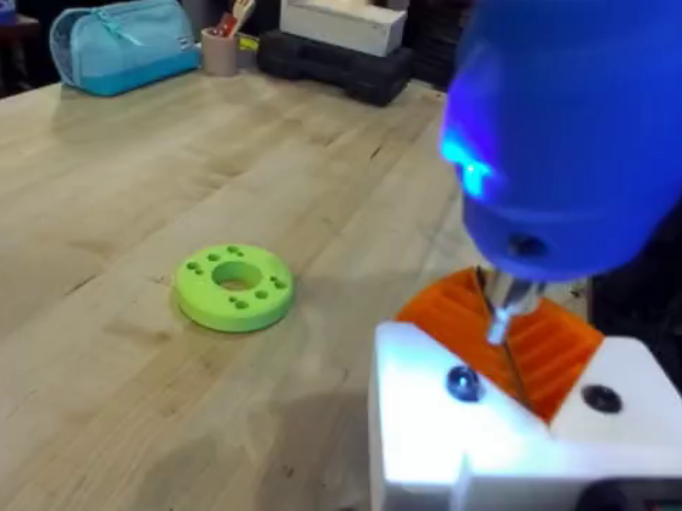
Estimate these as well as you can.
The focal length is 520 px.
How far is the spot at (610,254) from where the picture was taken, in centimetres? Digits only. 9
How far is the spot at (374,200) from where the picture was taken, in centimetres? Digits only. 58
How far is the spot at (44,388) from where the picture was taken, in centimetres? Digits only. 32
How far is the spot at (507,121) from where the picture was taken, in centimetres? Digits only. 8
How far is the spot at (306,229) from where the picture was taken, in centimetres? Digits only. 51
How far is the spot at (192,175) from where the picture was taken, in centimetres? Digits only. 56
